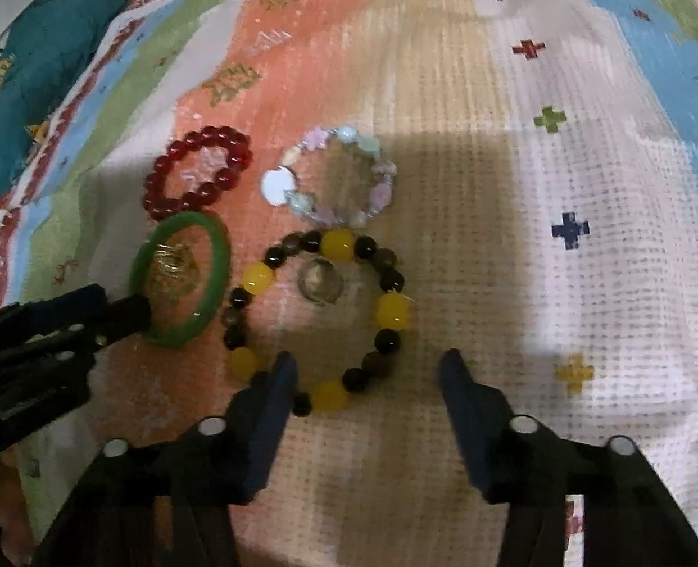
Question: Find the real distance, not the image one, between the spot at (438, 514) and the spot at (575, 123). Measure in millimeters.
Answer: 180 millimetres

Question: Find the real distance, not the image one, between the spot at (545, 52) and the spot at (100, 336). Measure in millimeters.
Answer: 272 millimetres

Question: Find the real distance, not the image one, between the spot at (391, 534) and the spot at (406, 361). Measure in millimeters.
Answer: 69 millimetres

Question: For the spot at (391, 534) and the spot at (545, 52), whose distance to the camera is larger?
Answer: the spot at (545, 52)

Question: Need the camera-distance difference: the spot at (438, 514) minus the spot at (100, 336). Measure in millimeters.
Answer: -22 millimetres

